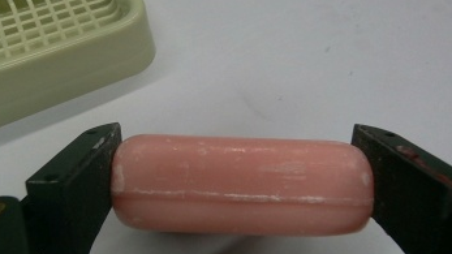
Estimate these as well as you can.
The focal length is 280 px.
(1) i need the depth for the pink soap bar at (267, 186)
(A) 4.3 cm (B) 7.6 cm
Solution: B
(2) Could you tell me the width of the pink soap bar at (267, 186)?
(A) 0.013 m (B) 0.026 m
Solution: B
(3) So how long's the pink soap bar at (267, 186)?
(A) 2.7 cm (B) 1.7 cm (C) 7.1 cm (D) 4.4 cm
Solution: C
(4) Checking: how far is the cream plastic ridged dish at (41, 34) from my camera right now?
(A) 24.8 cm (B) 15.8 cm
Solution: B
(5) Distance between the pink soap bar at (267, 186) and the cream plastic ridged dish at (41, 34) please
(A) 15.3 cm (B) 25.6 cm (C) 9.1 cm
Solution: A
